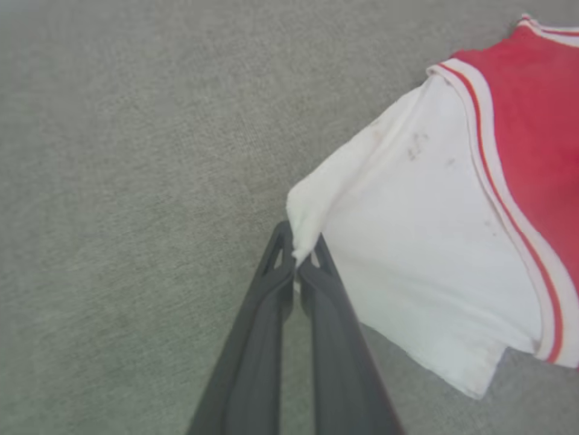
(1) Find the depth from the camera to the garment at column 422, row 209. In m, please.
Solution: 0.136 m
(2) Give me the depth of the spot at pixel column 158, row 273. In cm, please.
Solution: 14.0 cm
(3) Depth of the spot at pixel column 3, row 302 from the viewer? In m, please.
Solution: 0.139 m
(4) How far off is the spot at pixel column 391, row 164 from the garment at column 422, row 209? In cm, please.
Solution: 2.6 cm
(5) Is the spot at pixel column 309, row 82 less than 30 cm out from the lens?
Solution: yes
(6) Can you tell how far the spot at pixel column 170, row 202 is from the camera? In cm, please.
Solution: 14.7 cm
